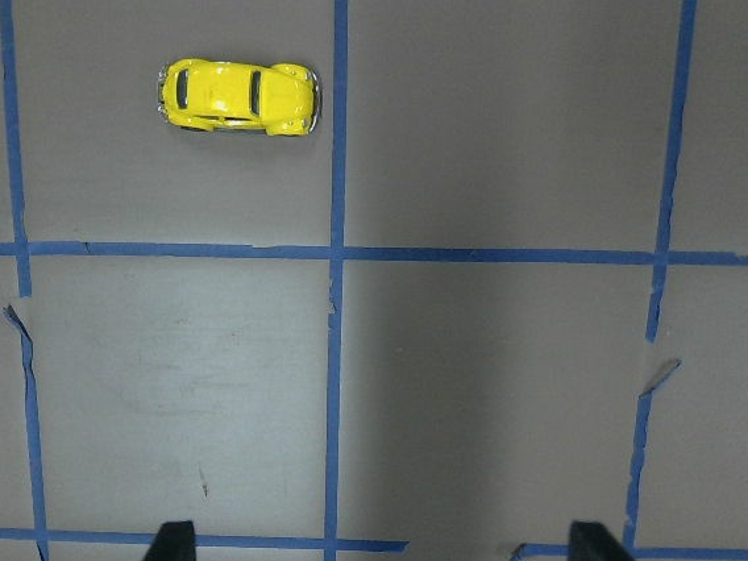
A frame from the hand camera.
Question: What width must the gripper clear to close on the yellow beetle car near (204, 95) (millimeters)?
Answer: 43 millimeters

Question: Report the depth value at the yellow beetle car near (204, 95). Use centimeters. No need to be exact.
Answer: 41 centimeters

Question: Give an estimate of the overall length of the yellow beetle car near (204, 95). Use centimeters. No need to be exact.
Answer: 11 centimeters

